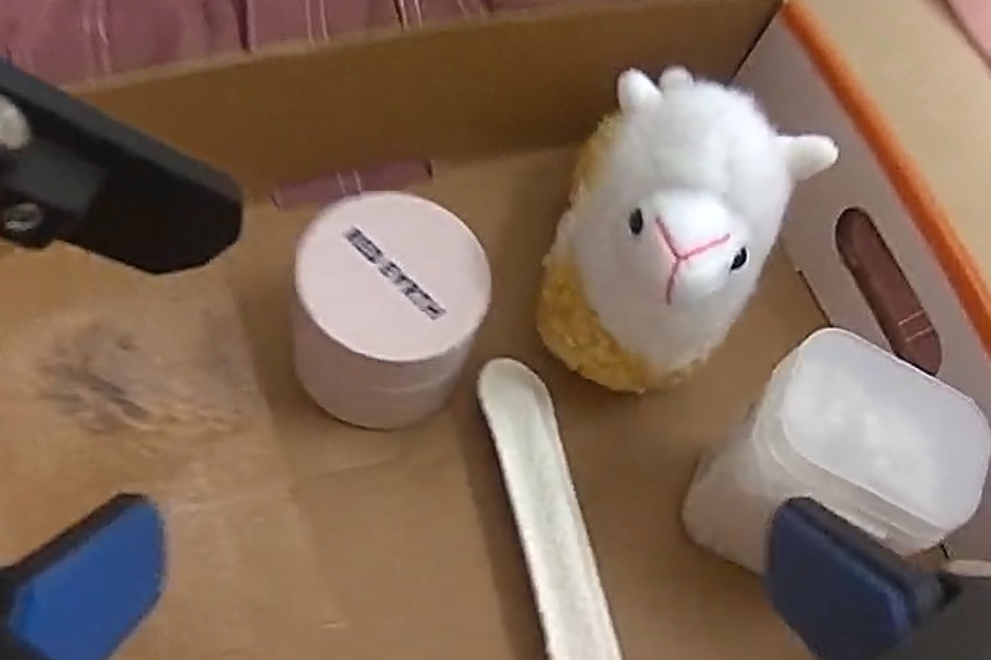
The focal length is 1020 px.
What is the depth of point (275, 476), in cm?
31.7
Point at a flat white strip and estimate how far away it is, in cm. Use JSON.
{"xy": [556, 566], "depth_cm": 30.5}
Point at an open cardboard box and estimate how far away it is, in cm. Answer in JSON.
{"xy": [414, 77], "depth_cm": 34.7}
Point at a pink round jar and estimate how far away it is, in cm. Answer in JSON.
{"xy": [388, 302], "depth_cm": 29.8}
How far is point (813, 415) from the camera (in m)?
0.271
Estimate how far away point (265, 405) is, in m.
0.329
